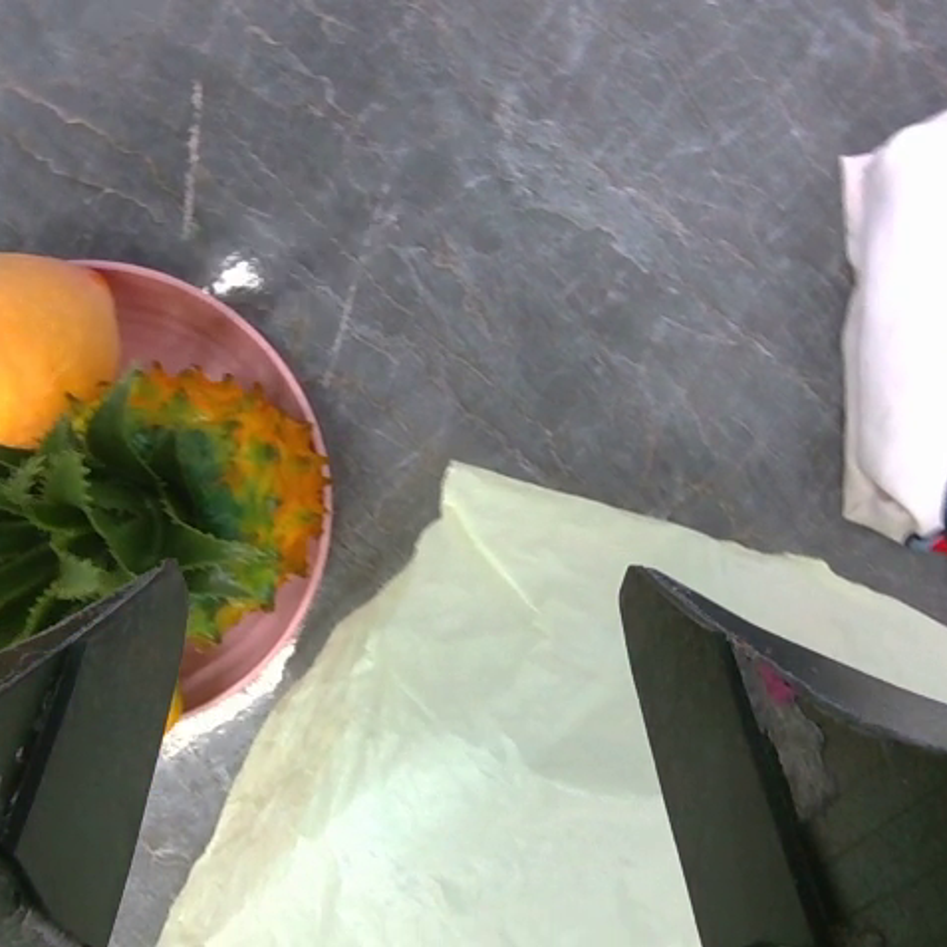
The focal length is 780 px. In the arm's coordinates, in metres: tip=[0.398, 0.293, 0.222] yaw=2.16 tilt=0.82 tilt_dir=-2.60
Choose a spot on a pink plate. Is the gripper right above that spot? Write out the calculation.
Pink plate: at (175, 326)
Where the gripper would land: (386, 501)
Offset right in the image ≈ -0.091 m
Offset up in the image ≈ 0.078 m
Image right, in the arm's axes = (cos(yaw), sin(yaw)) = (cos(2.16), sin(2.16)) = (-0.556, 0.831)
Image up, in the arm's axes = (-sin(yaw), cos(yaw)) = (-0.831, -0.556)
Move = offset right × image right + offset up × image up = -0.091 × (-0.556, 0.831) + 0.078 × (-0.831, -0.556) = (-0.014, -0.119) m
Goal = tip + move = (0.398, 0.293) + (-0.014, -0.119) = (0.384, 0.174) m
Length of the move = √((-0.014)² + (-0.119)²) = 0.120 m
Lined up (within 0.02 m)? 0.120 ≥ 0.02, so no
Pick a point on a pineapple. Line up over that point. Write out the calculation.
Pineapple: at (181, 467)
Where the gripper would land: (386, 501)
Offset right in the image ≈ -0.063 m
Offset up in the image ≈ 0.021 m
Image right, in the arm's axes = (cos(yaw), sin(yaw)) = (cos(2.16), sin(2.16)) = (-0.556, 0.831)
Image up, in the arm's axes = (-sin(yaw), cos(yaw)) = (-0.831, -0.556)
Move = offset right × image right + offset up × image up = -0.063 × (-0.556, 0.831) + 0.021 × (-0.831, -0.556) = (0.018, -0.064) m
Goal = tip + move = (0.398, 0.293) + (0.018, -0.064) = (0.416, 0.229) m
Length of the move = √(0.018² + (-0.064)²) = 0.066 m
Already lined up (within 0.02 m)? 0.066 ≥ 0.02, so no
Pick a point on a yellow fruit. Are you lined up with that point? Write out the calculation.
Yellow fruit: at (4, 336)
Where the gripper would land: (386, 501)
Offset right in the image ≈ -0.132 m
Offset up in the image ≈ 0.065 m
Image right, in the arm's axes = (cos(yaw), sin(yaw)) = (cos(2.16), sin(2.16)) = (-0.556, 0.831)
Image up, in the arm's axes = (-sin(yaw), cos(yaw)) = (-0.831, -0.556)
Move = offset right × image right + offset up × image up = -0.132 × (-0.556, 0.831) + 0.065 × (-0.831, -0.556) = (0.019, -0.146) m
Goal = tip + move = (0.398, 0.293) + (0.019, -0.146) = (0.417, 0.147) m
Length of the move = √(0.019² + (-0.146)²) = 0.147 m
Lined up (within 0.02 m)? 0.147 ≥ 0.02, so no
